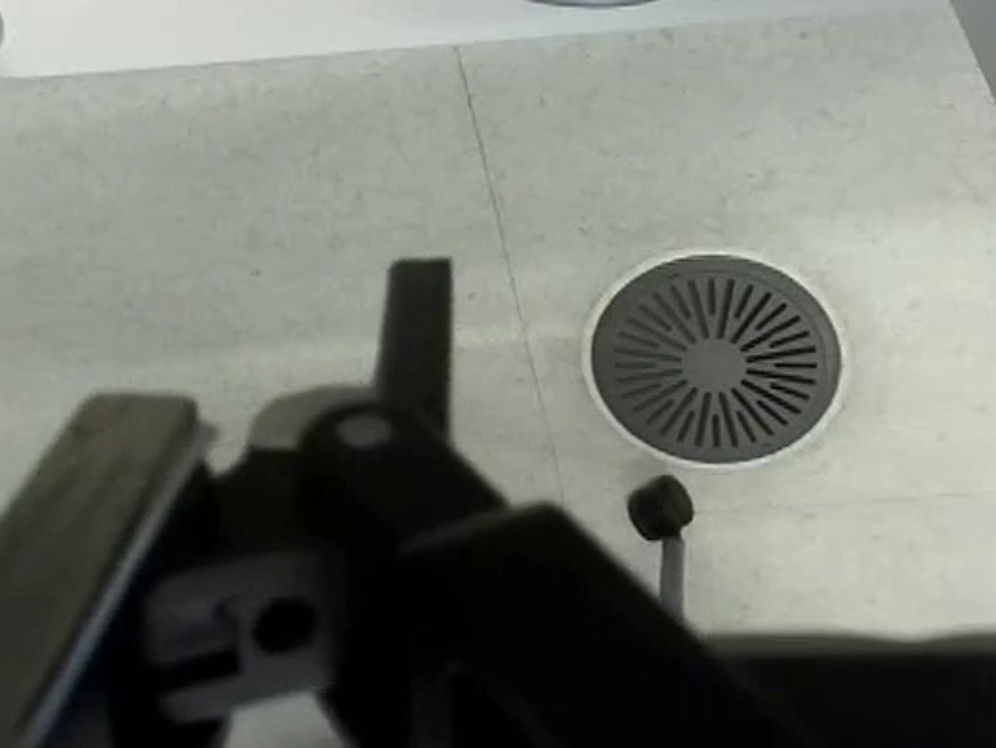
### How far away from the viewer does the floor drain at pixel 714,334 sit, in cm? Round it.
132 centimeters

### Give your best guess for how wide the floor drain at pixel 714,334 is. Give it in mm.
237 millimeters

